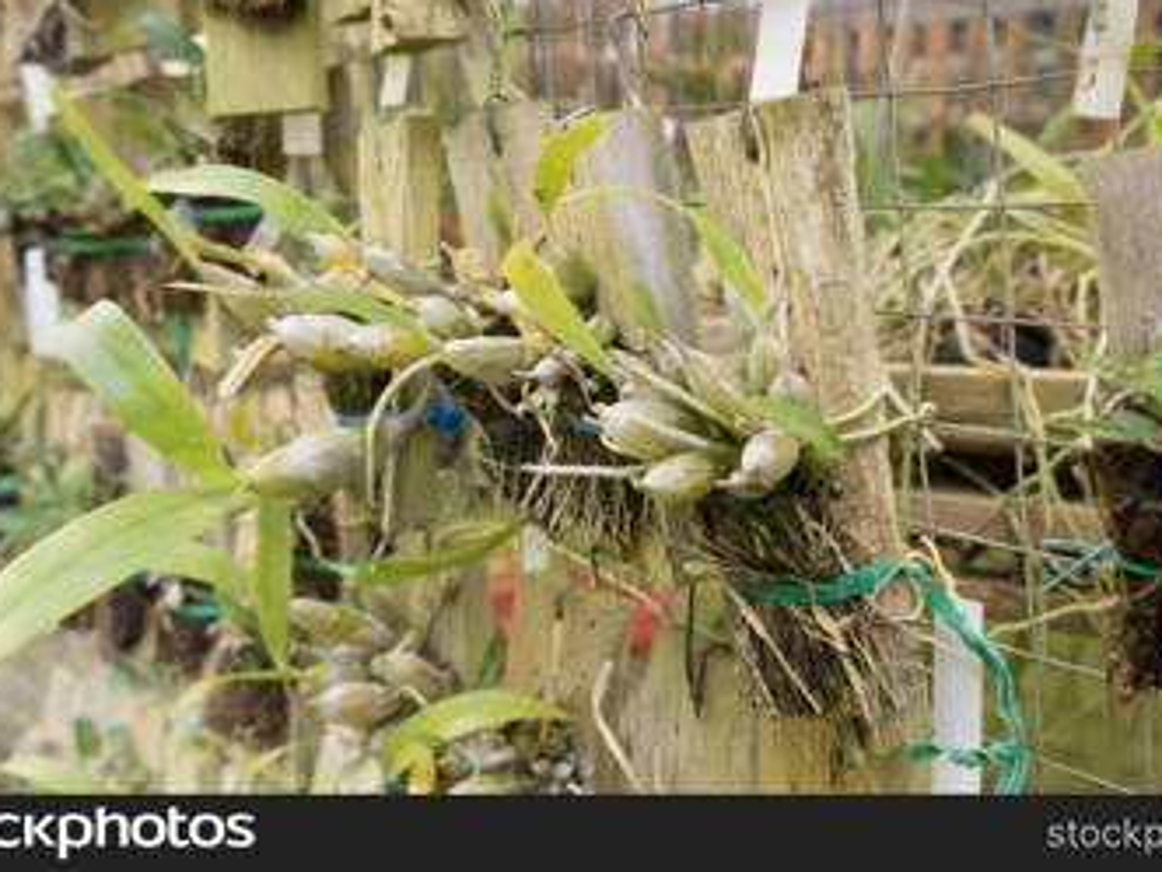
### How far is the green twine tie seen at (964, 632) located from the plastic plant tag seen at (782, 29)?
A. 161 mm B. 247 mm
B

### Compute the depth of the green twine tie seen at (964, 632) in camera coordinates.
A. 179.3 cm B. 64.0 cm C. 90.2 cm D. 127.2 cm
B

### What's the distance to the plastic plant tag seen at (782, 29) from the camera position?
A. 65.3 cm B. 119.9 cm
A

